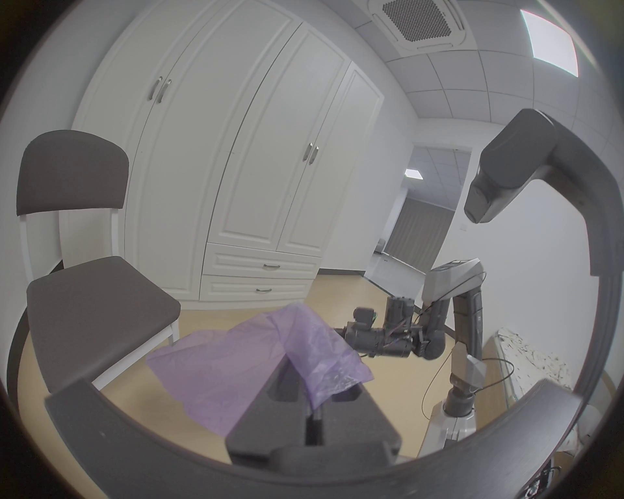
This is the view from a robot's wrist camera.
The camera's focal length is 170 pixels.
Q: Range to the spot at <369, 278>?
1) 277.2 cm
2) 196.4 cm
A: 1) 277.2 cm
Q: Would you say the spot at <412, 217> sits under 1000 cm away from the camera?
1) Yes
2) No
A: 1) Yes
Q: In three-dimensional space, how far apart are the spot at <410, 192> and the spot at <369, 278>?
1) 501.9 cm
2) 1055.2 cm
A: 1) 501.9 cm
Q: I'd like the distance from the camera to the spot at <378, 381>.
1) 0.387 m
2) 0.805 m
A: 2) 0.805 m
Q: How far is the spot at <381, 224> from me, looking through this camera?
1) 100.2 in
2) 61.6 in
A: 1) 100.2 in
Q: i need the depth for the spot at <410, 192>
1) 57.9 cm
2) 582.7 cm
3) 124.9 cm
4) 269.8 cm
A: 2) 582.7 cm
